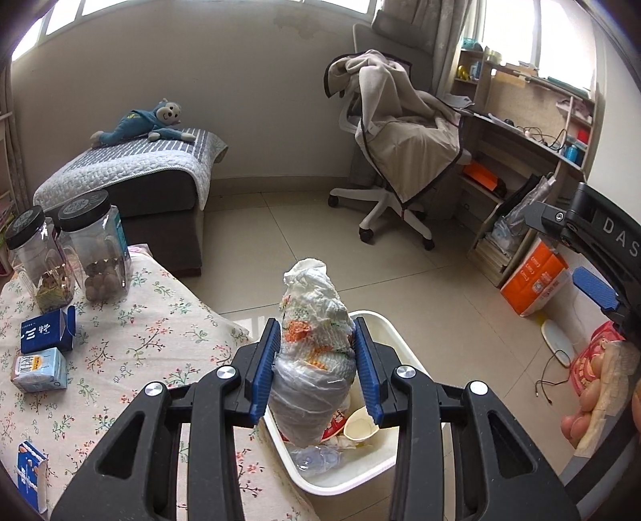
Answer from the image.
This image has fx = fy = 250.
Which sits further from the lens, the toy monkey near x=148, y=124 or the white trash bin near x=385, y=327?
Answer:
the toy monkey
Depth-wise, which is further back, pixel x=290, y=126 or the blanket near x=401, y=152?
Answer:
pixel x=290, y=126
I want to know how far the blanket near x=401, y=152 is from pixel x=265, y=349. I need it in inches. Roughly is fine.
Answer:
32 in
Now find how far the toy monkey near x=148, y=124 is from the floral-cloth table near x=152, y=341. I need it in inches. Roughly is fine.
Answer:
31 in
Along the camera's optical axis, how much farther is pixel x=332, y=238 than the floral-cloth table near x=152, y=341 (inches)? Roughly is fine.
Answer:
30 in
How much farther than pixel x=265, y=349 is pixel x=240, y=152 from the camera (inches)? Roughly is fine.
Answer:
39 in
